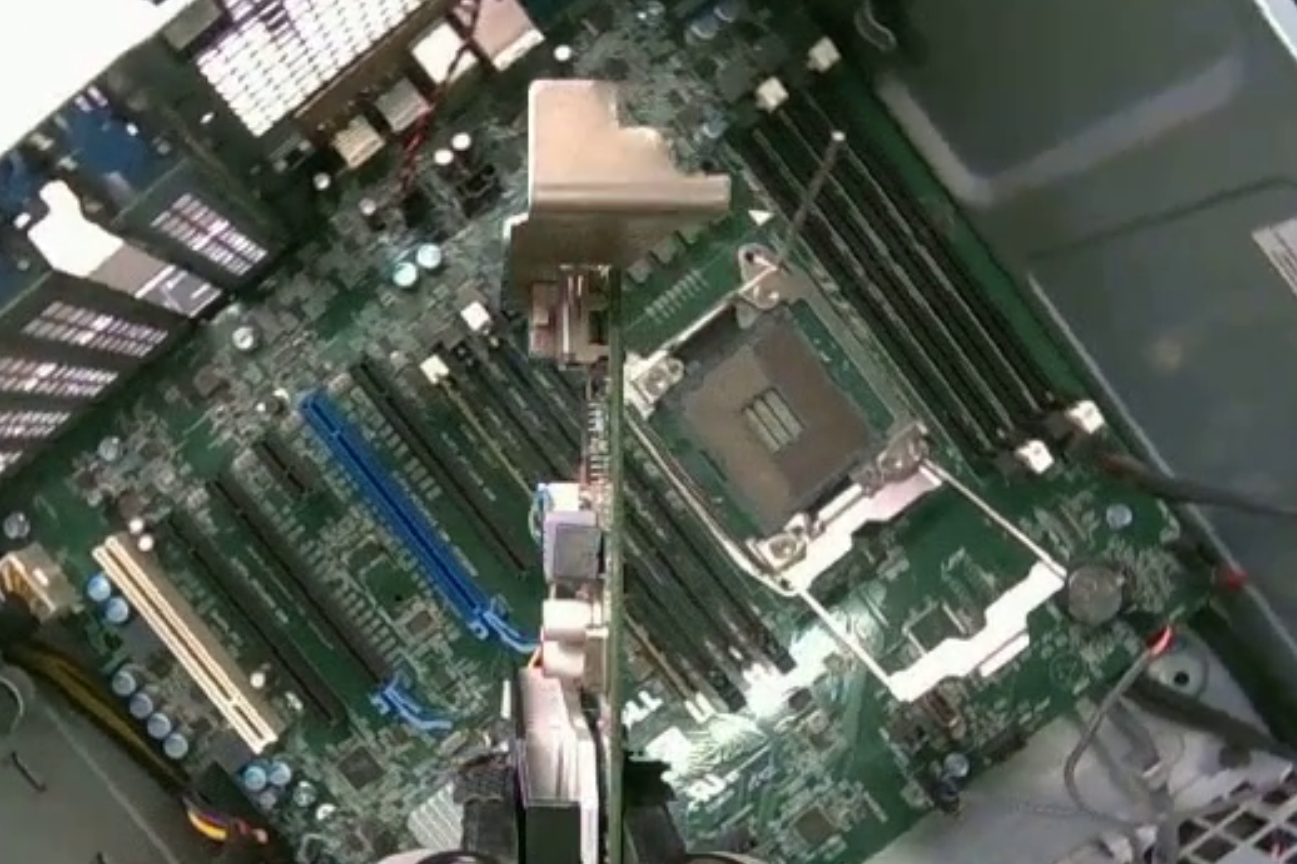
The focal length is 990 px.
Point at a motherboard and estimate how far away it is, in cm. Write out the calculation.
Location: (294, 529)
Edges: (245, 790), (954, 214)
Size in pixels = √((954 - 245)² + (790 - 214)²) = 913 px
Real size ≈ 30.4 cm
Distance = focal length · real size / size in pixels = 990 · 30.4 / 913 = 33.0 cm
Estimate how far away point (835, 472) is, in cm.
32.8
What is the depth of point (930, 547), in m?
0.333
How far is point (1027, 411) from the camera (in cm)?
32.4
